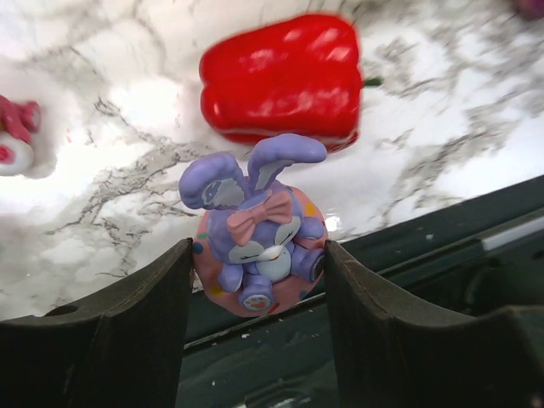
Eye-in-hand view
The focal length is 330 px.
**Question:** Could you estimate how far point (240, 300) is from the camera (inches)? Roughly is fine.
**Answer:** 5 in or so.

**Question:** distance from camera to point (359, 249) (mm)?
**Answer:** Looks like 246 mm.

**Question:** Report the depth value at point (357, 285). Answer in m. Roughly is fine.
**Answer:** It's about 0.09 m away.

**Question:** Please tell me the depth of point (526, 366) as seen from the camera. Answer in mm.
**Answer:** Somewhere near 33 mm.

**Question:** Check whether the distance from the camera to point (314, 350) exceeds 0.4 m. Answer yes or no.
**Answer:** No

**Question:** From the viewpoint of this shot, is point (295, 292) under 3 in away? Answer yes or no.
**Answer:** No

